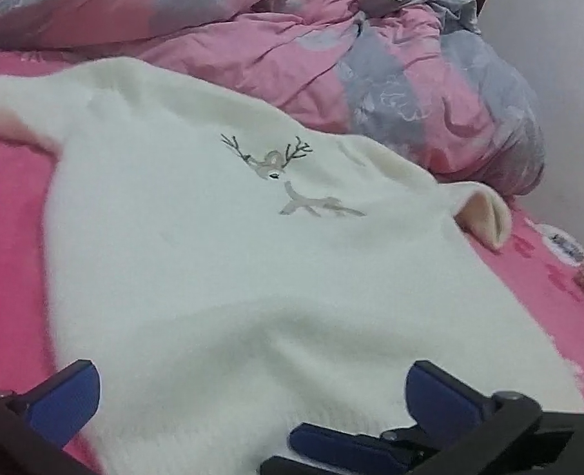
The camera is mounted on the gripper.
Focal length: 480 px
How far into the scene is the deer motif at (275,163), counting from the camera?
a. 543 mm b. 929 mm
a. 543 mm
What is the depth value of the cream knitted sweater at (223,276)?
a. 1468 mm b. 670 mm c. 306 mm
c. 306 mm
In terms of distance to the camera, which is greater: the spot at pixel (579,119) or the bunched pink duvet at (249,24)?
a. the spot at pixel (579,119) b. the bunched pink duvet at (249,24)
a. the spot at pixel (579,119)
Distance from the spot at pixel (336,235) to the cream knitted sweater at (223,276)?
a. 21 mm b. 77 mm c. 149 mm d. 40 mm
c. 149 mm
